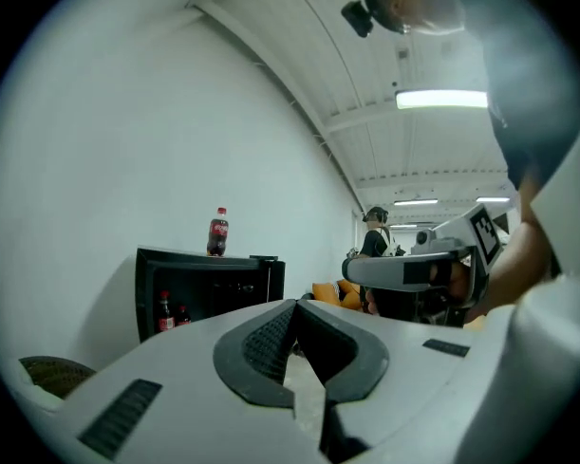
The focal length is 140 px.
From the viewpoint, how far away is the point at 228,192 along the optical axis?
790 mm

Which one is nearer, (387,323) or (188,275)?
(387,323)

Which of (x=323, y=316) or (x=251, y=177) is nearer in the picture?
(x=323, y=316)

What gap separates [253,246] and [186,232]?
436 mm

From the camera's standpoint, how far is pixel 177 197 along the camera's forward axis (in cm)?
55.8

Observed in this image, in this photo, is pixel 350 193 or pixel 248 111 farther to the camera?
pixel 350 193

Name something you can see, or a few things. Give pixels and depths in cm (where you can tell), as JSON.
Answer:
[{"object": "person", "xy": [375, 232]}, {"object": "bottle", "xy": [217, 232], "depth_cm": 42.0}]

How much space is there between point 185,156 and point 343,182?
2.795 metres

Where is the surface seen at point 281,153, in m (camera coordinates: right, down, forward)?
(-0.078, -0.712, 1.195)

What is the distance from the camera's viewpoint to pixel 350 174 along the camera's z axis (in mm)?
2748

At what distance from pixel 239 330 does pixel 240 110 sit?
123.9 cm

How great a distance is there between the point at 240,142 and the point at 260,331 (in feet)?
3.491

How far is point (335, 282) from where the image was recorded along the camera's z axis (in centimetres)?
218.0

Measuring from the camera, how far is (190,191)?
61.0 cm

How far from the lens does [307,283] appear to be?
1481 millimetres

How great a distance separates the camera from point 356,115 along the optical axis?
4.477ft

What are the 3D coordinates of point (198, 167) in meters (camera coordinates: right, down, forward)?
(-0.474, -0.336, 0.637)

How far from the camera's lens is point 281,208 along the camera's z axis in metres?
1.183
